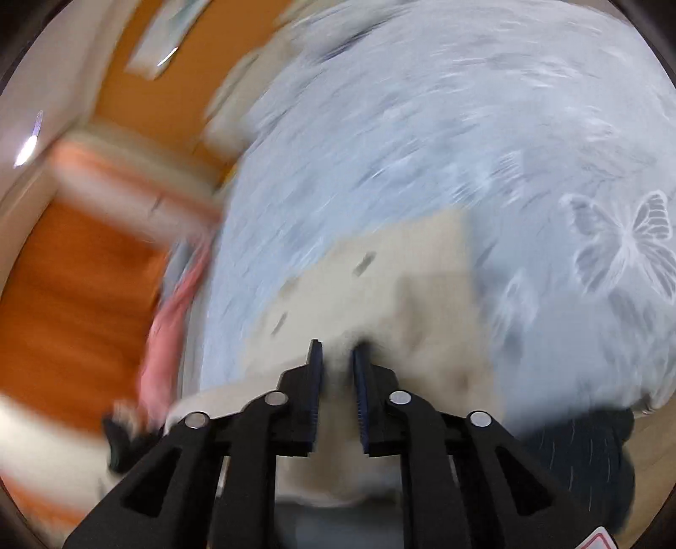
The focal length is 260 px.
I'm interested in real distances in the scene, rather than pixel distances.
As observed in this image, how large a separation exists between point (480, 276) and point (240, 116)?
195.8cm

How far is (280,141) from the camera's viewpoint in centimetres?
107.7

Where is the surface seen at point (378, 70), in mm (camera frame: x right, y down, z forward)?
(128, -701, 645)

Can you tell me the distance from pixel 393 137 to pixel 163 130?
234.2 cm

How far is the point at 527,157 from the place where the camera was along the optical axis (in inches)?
9.47

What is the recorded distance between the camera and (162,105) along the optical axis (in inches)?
57.46

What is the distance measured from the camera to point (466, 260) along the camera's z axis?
0.276 m

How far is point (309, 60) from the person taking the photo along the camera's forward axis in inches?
43.98

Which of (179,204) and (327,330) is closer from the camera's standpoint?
(327,330)

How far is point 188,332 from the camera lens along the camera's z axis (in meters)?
1.545

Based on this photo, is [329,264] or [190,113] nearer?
[329,264]

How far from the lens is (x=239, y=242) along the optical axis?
0.930 meters

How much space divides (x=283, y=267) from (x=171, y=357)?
51.53 inches

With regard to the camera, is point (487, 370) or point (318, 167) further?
point (318, 167)

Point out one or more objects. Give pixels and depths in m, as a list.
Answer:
- bedspread (464, 126): 0.331 m

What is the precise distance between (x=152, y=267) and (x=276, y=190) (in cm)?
182.4

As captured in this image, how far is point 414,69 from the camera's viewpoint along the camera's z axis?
49.9 cm

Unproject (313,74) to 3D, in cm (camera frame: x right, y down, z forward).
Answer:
(-15.1, -117.8, 112.3)
